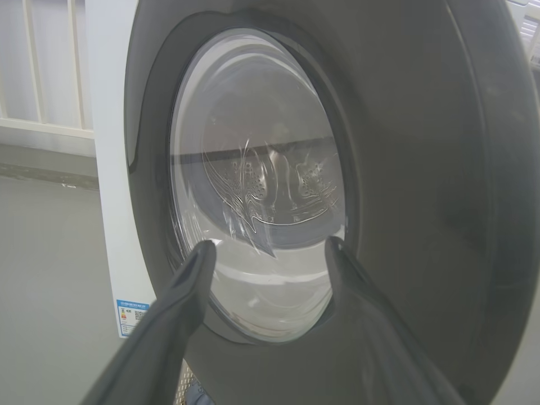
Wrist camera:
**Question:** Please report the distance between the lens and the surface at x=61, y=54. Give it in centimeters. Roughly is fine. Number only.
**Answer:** 121

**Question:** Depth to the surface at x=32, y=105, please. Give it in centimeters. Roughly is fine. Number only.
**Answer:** 129

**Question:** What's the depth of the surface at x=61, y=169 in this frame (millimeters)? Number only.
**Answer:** 1329

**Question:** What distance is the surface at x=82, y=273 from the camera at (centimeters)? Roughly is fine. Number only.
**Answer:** 81

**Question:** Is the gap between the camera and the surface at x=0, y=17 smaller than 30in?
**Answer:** no

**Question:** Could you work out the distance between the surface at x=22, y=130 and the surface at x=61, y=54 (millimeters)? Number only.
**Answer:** 514

